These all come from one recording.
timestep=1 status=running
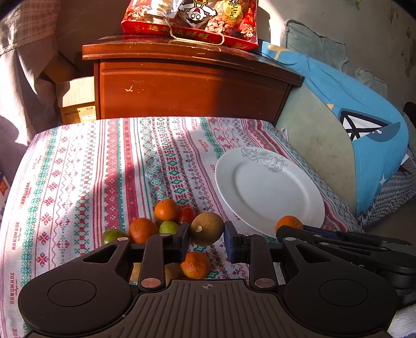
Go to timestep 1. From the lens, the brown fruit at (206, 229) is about 14.3 cm away.
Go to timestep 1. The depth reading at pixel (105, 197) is 23.5 cm.
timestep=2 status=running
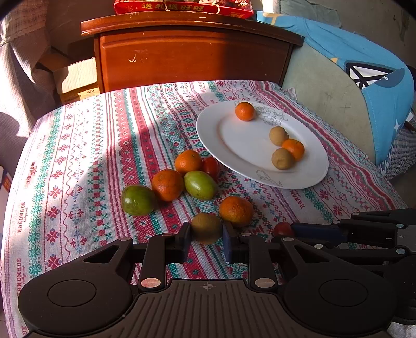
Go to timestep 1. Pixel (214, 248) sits 22.4 cm from the camera.
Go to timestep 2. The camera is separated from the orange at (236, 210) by 16.6 cm.
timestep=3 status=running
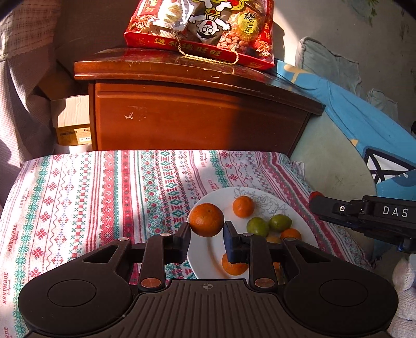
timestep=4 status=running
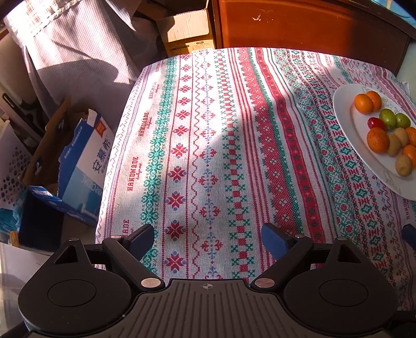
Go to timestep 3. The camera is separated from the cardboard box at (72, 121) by 36.7 cm.
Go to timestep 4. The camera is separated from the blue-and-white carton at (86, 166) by 37.9 cm.
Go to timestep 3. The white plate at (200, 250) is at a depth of 21.9 cm.
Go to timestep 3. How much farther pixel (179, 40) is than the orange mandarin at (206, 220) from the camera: 24.7 cm.
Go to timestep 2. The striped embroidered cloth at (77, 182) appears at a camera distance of 18.7 cm.
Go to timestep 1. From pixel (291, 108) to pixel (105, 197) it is 47.3 cm.
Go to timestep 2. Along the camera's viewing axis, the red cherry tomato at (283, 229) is 16.7 cm out.
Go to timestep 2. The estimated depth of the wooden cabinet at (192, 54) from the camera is 33.5 cm.
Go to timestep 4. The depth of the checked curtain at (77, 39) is 27.0 cm.
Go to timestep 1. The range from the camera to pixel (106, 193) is 24.0 cm.
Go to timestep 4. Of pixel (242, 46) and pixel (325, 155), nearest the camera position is pixel (325, 155).
